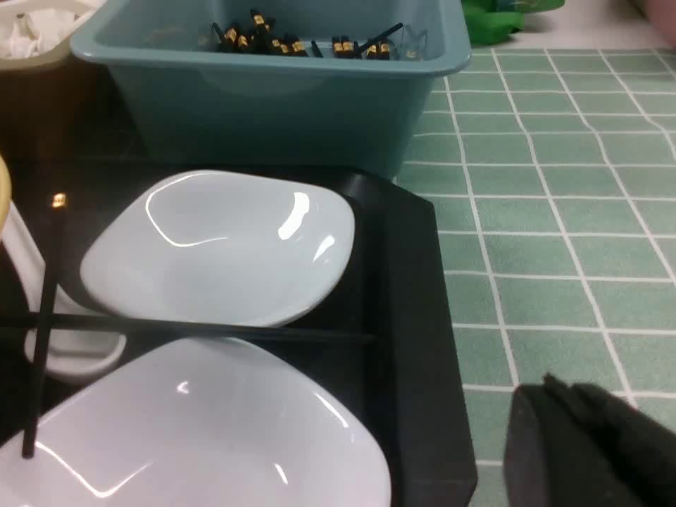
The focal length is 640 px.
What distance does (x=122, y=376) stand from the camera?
25.2 centimetres

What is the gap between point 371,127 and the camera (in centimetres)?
38.5

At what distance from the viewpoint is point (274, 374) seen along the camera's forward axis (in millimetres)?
253

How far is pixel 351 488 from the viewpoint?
0.220 m

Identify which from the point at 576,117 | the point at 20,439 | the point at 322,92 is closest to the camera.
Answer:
the point at 20,439

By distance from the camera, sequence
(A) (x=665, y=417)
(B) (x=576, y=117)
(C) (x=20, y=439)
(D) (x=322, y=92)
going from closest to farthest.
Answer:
(C) (x=20, y=439)
(A) (x=665, y=417)
(D) (x=322, y=92)
(B) (x=576, y=117)

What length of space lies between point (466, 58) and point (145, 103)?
18.8 centimetres

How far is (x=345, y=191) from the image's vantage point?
392 millimetres

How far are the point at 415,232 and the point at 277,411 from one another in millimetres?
122

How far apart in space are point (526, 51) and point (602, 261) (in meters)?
0.321

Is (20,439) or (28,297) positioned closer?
(20,439)

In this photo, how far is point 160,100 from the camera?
1.246ft

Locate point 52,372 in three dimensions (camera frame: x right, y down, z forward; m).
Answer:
(-0.127, 0.053, 0.282)

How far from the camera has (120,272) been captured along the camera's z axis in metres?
0.306

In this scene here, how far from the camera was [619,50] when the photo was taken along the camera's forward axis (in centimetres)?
60.9

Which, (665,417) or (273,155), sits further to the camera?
(273,155)

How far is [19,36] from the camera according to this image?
1.518ft

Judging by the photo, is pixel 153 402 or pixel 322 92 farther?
pixel 322 92

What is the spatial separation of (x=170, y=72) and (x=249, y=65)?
0.161 ft

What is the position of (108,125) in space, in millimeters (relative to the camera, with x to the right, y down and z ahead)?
(-174, -97, 485)

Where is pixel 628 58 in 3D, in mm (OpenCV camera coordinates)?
(264, -177, 593)

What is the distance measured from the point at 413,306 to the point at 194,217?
0.140m

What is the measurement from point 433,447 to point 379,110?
21.4 cm
